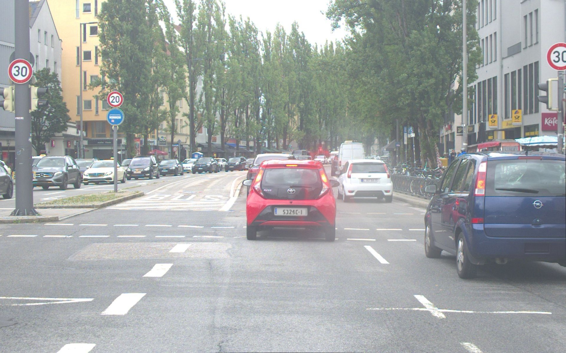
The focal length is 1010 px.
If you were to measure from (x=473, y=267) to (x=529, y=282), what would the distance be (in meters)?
0.76

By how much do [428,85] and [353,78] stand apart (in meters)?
6.63

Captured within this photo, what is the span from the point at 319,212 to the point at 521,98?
63.3m

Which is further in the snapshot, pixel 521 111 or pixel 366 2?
pixel 521 111

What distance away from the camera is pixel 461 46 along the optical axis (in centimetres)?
6309

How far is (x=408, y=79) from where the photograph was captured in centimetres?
6710

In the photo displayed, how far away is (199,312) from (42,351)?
2.20 m

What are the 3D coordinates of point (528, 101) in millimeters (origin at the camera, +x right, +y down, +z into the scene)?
(18553, -5352, 75749)

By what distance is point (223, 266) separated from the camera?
45.2ft

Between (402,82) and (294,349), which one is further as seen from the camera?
(402,82)

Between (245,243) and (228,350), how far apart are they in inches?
366

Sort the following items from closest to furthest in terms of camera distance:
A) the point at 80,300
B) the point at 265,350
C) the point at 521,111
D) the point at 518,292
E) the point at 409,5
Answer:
the point at 265,350 → the point at 80,300 → the point at 518,292 → the point at 409,5 → the point at 521,111

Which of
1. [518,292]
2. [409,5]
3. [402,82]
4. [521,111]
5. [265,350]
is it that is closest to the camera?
[265,350]

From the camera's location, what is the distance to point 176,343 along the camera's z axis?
8.21m

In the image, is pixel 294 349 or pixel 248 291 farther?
pixel 248 291

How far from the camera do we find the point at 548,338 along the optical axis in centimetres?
856

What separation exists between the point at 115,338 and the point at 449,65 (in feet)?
181

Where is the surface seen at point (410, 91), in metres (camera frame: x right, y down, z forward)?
(8.16, -5.12, 63.76)

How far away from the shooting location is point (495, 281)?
11.8 meters

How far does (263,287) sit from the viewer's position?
38.2 ft

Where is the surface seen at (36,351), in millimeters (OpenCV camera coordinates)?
(-1915, 1386, 7894)

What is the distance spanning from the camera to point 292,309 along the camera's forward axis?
10027 millimetres

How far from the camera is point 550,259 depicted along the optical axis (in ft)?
38.1
